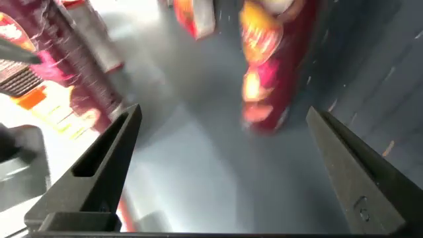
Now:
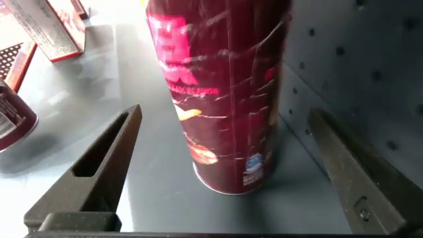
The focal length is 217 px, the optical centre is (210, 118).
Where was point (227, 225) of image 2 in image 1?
[271, 149]
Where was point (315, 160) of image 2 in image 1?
[308, 107]
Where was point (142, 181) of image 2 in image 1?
[215, 139]
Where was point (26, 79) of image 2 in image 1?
hidden
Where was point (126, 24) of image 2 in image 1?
[145, 34]
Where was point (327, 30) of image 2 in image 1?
[311, 43]
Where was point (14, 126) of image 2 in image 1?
hidden
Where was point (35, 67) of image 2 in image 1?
hidden
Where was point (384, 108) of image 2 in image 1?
[339, 76]
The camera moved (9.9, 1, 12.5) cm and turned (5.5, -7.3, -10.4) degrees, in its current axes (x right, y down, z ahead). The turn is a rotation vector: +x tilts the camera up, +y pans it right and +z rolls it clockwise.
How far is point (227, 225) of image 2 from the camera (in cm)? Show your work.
Same point in image 1: (271, 149)
Lens distortion: small
With the camera's turn undone = (271, 149) rotated by (-5.5, 7.3, 10.4) degrees = (295, 186)
Parallax in x = 295 - 227 = 68 px
Pixels from centre = 295 - 210 = 85 px
Depth = (focal length * move right - pixels from centre * move ahead) / parallax = (217 * 9.9 - 85 * 12.5) / 68 = (2148.3 - 1062.5) / 68 = 1085.8 / 68 = 16.0 cm
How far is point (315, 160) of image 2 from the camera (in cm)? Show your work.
Same point in image 1: (308, 107)
Lens distortion: small
With the camera's turn undone = (308, 107) rotated by (-5.5, 7.3, 10.4) degrees = (342, 150)
Parallax in x = 342 - 315 = 27 px
Pixels from centre = 342 - 210 = 132 px
Depth = (focal length * move right - pixels from centre * move ahead) / parallax = (217 * 9.9 - 132 * 12.5) / 27 = (2148.3 - 1650) / 27 = 498.3 / 27 = 18.5 cm
